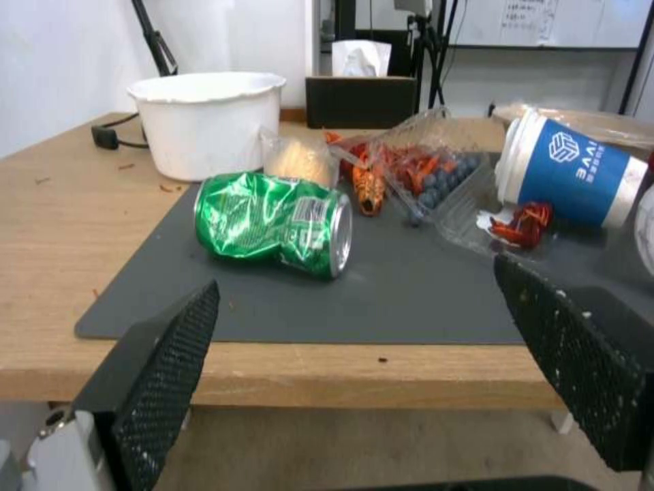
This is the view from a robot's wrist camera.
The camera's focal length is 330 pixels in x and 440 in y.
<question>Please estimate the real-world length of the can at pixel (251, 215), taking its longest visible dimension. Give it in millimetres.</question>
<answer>144 millimetres</answer>
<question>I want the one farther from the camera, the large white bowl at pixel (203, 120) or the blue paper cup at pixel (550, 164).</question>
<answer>the large white bowl</answer>
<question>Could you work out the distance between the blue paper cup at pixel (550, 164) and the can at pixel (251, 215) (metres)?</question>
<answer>0.314 metres</answer>
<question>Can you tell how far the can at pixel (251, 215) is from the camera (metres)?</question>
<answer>0.305 metres</answer>
